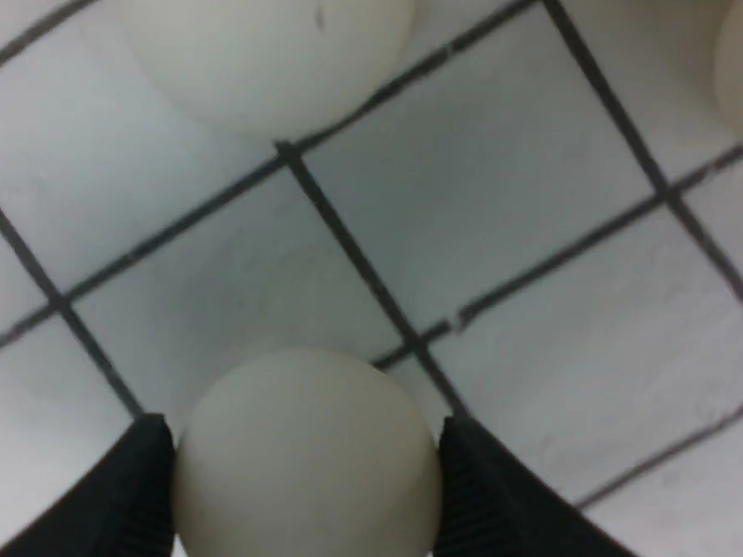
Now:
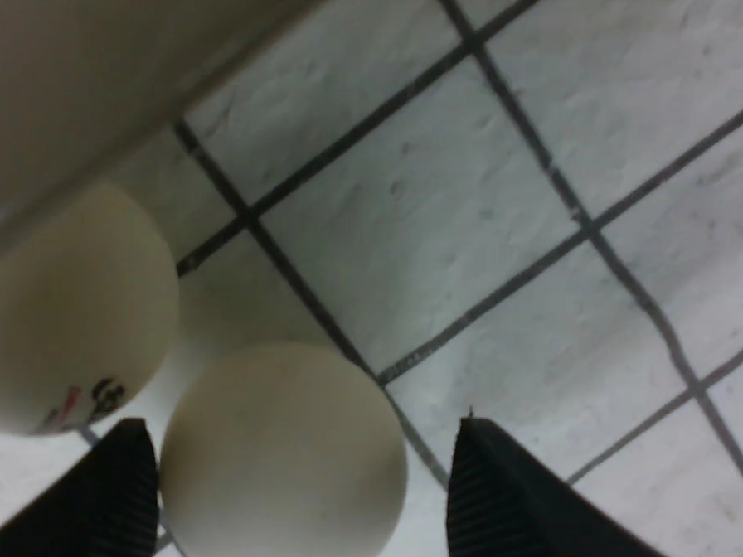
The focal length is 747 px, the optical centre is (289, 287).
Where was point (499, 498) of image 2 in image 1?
on the gripper
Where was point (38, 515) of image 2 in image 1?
on the gripper
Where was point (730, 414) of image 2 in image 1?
out of view
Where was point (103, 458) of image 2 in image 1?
on the gripper
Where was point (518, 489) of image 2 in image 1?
on the gripper
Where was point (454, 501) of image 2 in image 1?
on the gripper
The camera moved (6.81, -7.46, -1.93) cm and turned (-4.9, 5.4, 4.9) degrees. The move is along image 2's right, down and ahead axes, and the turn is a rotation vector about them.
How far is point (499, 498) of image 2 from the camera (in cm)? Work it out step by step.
In image 1: it moves with the camera, so can't triangulate
Depth ≈ 9.5 cm
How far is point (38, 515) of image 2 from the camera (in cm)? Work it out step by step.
In image 1: it moves with the camera, so can't triangulate
Depth ≈ 8.5 cm
